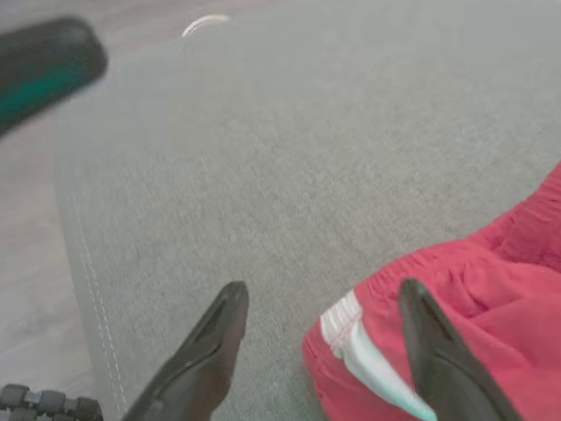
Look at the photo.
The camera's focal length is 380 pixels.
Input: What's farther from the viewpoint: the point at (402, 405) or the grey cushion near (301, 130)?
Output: The grey cushion near (301, 130).
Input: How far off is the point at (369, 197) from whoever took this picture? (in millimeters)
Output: 221 mm.
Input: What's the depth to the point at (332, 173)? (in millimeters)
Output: 239 mm.
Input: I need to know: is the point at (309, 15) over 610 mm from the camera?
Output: No.
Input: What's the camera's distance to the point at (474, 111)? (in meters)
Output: 0.255 m.
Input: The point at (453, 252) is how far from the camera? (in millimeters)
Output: 141 mm.
